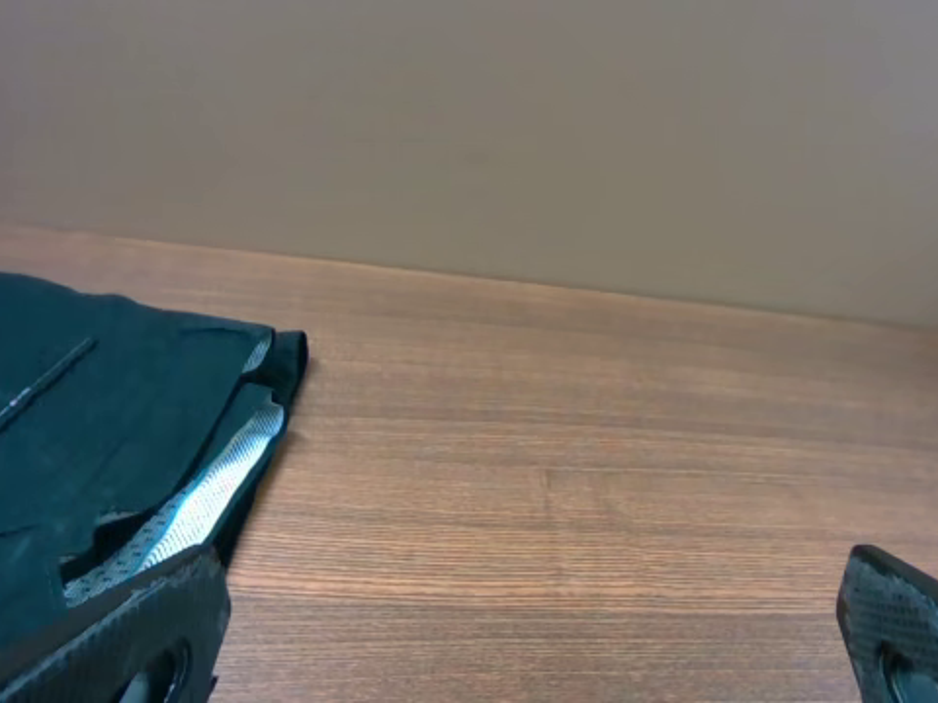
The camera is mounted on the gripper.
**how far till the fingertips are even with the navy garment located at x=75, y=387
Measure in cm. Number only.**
21.5

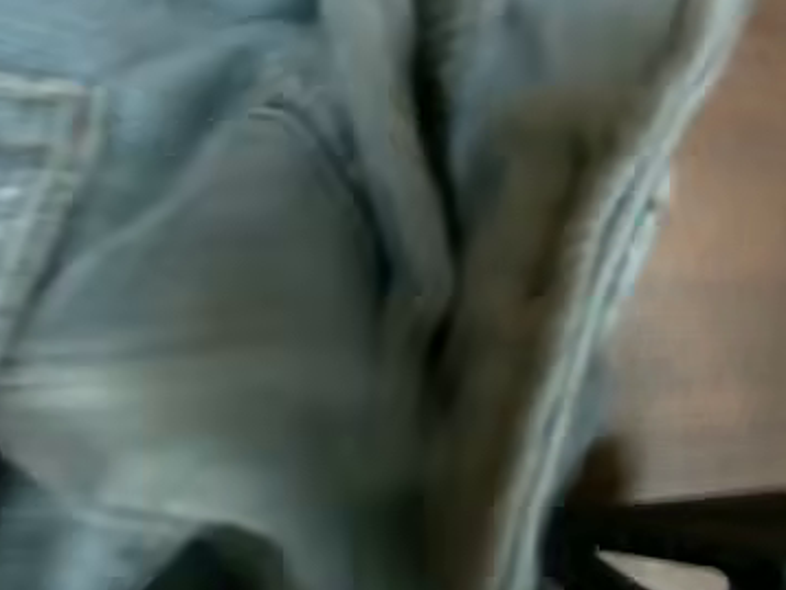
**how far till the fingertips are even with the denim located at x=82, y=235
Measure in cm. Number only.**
8.7

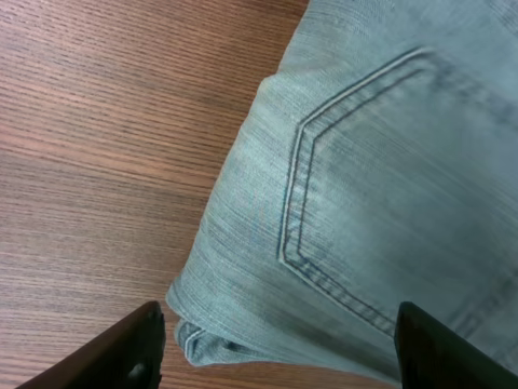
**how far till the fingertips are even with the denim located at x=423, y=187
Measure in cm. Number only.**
12.0

